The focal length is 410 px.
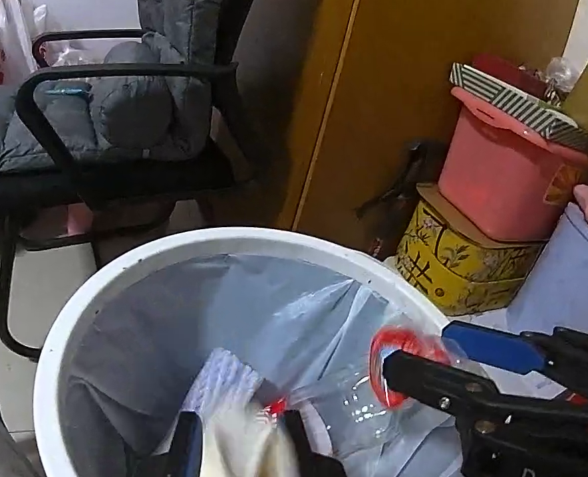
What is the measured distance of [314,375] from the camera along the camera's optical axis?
11.46 inches

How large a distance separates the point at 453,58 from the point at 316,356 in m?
0.577

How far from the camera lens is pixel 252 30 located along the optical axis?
77.4cm

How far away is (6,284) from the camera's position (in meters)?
0.551

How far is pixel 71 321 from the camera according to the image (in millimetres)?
176

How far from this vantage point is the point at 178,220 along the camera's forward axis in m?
1.121

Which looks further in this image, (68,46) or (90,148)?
(68,46)

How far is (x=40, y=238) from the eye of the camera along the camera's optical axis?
0.932 m

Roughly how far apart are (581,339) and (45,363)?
0.870ft

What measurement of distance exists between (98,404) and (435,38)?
66.9 cm

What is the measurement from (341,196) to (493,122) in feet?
0.971

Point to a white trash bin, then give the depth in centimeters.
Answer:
(122, 286), 21.7 centimeters

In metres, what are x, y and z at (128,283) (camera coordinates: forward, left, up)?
(0.221, 0.095, -0.024)

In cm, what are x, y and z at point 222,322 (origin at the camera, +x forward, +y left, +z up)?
(28.3, 5.1, -5.9)

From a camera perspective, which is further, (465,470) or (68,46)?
(68,46)

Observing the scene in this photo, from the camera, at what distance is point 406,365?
0.162 metres

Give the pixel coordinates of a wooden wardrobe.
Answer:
(443, 14)

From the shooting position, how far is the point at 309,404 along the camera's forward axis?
11.51 inches

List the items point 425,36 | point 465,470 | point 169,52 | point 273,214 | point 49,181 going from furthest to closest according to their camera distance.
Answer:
point 273,214
point 425,36
point 169,52
point 49,181
point 465,470
